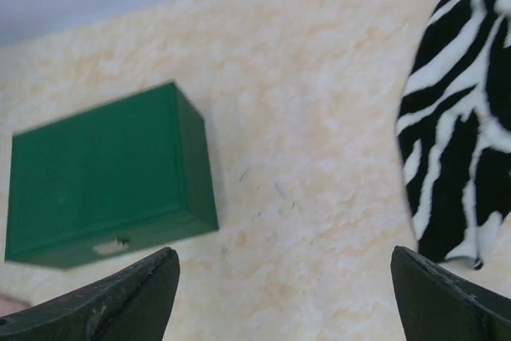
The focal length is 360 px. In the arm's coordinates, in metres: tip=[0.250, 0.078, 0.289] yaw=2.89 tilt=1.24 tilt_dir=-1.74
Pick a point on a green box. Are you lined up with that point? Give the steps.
Green box: pixel (112, 196)
Where the gripper would land, going straight down: (343, 308)
Offset right in the picture: about -0.242 m
Offset up in the picture: about 0.113 m
Picture right, in the arm's axes = (cos(yaw), sin(yaw)) = (cos(2.89), sin(2.89)) = (-0.969, 0.249)
Picture up, in the arm's axes = (-sin(yaw), cos(yaw)) = (-0.249, -0.969)
Move = offset right * picture right + offset up * picture up = -0.242 * (-0.969, 0.249) + 0.113 * (-0.249, -0.969) = (0.206, -0.170) m
Target = tip + move = (0.250, 0.078) + (0.206, -0.170) = (0.456, -0.092) m
Length of the move = sqrt(0.206^2 + (-0.170)^2) = 0.267 m
Lined up (within 0.02 m)? 0.267 >= 0.02, so no
